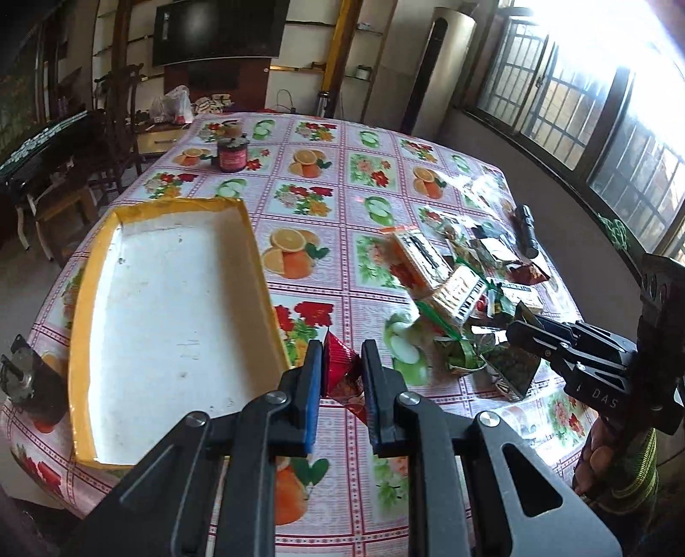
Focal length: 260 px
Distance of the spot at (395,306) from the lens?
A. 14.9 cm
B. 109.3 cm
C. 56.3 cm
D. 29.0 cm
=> D. 29.0 cm
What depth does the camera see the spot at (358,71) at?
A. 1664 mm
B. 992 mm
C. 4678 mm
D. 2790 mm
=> A. 1664 mm
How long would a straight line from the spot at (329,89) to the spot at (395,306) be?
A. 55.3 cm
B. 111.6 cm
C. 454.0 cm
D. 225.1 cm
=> D. 225.1 cm
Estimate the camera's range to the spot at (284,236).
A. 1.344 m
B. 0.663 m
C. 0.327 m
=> C. 0.327 m
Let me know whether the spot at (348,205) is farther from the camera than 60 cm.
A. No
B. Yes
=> A. No
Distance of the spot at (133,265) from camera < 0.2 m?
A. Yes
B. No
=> B. No
